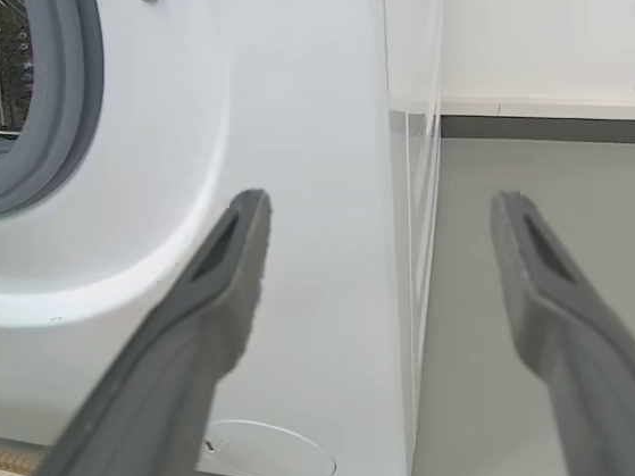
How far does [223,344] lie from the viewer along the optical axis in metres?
0.088

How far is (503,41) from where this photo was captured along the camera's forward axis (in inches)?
31.17

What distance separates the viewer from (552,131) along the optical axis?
2.852 ft

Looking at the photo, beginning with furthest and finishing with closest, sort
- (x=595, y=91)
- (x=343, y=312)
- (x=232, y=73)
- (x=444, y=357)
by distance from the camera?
(x=595, y=91)
(x=444, y=357)
(x=343, y=312)
(x=232, y=73)

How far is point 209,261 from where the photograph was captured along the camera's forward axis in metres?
0.096

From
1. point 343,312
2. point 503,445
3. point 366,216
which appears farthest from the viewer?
point 503,445

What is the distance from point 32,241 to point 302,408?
0.212 m

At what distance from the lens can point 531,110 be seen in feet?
2.778

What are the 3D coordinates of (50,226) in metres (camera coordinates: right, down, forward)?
(-0.165, -0.008, 0.364)

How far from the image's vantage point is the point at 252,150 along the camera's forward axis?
25.6 centimetres

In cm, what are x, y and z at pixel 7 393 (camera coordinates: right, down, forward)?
(-25.6, 12.7, 50.1)

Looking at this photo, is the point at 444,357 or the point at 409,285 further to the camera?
the point at 444,357

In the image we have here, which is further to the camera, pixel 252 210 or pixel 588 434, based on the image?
pixel 252 210

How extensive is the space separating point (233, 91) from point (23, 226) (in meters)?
0.207

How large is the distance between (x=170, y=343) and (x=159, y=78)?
0.212 m

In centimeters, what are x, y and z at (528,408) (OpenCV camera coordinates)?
(21.1, 17.0, 56.4)

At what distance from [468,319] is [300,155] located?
0.460m

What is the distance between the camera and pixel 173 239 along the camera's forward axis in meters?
0.326

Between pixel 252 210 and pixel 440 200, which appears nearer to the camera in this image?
pixel 252 210

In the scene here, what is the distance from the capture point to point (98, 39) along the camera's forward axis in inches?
10.23

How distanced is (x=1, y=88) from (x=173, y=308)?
2.143ft

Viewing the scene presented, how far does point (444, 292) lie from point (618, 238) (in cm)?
24.9

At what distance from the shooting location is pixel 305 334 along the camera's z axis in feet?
1.145
